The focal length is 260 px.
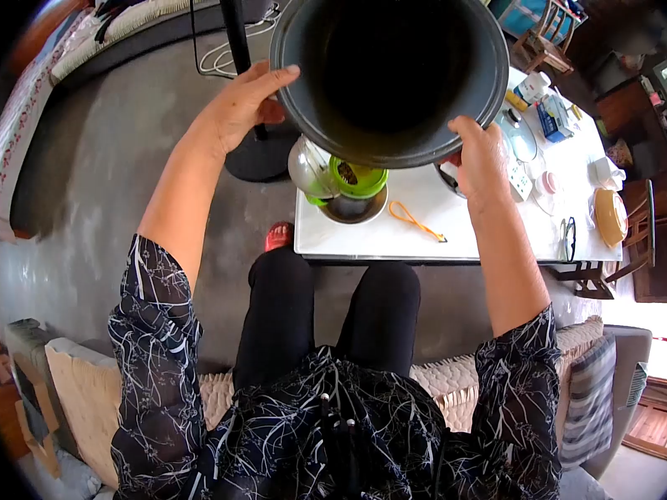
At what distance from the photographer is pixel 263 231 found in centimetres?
91.0

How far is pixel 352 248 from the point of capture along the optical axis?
1.563 ft

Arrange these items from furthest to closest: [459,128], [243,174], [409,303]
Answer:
[243,174] → [409,303] → [459,128]

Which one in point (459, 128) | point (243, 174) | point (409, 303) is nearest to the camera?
point (459, 128)

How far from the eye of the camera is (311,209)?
1.560 feet

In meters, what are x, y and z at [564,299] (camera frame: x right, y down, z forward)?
(1.321, 0.283, 1.010)

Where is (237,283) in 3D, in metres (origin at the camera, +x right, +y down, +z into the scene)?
(-0.360, 0.124, 0.907)

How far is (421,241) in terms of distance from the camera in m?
0.484

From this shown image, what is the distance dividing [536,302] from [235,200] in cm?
95.0

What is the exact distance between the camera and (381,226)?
1.587 feet

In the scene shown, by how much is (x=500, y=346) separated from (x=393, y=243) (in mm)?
276

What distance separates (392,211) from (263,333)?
1.108 ft

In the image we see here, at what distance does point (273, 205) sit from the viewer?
36.01 inches

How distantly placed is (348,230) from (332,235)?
0.033 metres

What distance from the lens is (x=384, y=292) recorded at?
17.86 inches

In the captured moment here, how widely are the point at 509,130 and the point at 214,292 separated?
112.5 centimetres

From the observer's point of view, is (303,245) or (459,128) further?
(303,245)

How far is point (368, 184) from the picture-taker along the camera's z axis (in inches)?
12.64

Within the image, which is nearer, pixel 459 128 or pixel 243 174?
pixel 459 128

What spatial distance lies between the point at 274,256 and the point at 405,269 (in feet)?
0.816

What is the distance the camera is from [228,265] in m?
0.904

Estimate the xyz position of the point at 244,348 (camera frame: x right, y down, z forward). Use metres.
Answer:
(-0.174, 0.188, 0.446)
